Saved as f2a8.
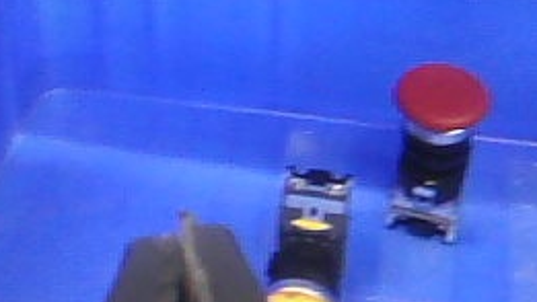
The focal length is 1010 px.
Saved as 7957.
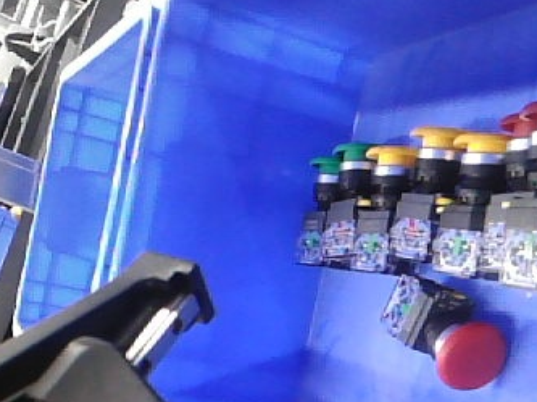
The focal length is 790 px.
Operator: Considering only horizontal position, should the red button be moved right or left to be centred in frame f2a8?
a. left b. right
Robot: a. left
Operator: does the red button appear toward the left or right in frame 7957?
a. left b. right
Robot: b. right
